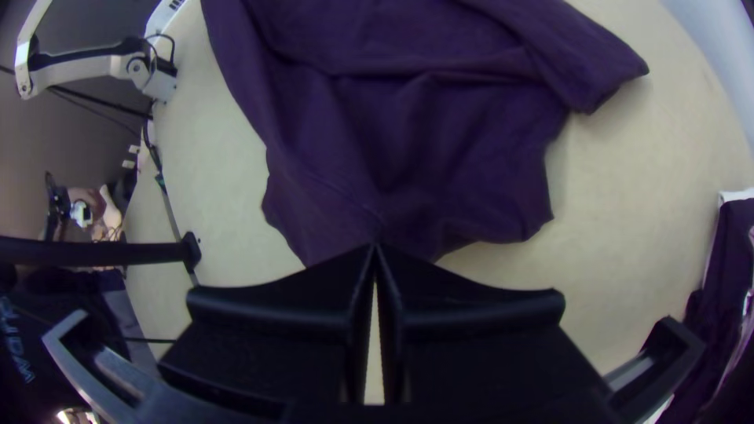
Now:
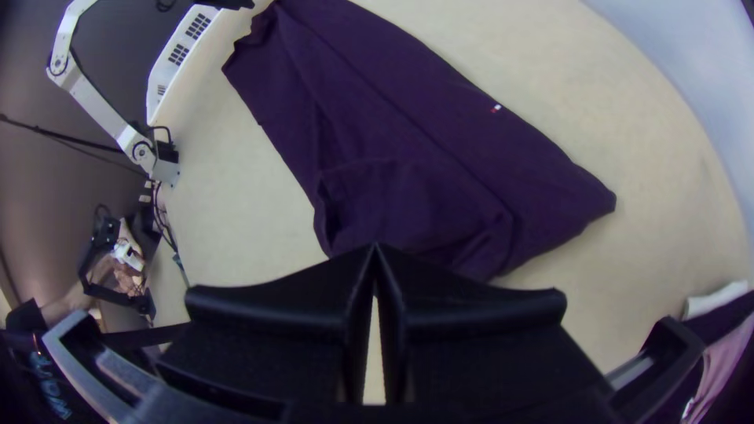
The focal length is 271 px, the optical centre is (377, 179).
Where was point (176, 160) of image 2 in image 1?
[174, 75]
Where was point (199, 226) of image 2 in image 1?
[193, 131]
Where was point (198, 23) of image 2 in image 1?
out of view
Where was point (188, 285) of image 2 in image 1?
[168, 207]
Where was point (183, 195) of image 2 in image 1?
[177, 106]
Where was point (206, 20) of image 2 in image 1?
out of view
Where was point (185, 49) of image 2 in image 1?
out of view
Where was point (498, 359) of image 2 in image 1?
on the gripper
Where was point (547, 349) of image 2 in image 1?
on the gripper
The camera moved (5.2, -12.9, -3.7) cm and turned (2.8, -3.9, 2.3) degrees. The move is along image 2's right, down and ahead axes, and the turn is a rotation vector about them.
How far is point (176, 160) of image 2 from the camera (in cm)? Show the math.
Match in image 1: (174, 75)
Lens distortion: too large to triangulate
Depth by eye ≈ 45.6 cm
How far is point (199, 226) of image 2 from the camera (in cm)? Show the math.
Match in image 1: (193, 131)
Lens distortion: too large to triangulate
Depth by eye ≈ 39.5 cm
